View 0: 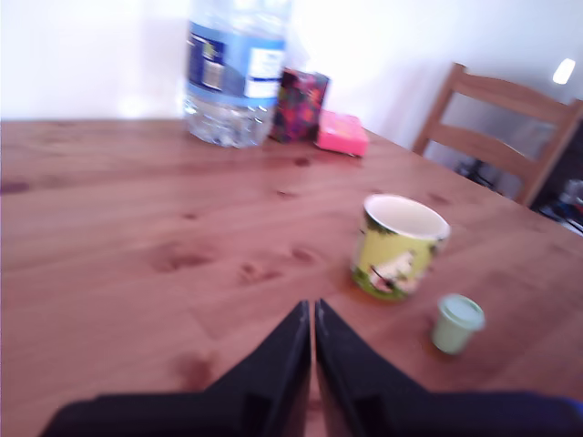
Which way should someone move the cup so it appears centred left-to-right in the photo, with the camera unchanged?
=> Left.
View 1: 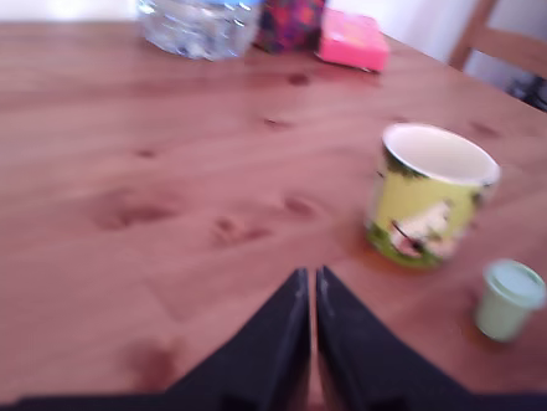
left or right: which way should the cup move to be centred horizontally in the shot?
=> Left.
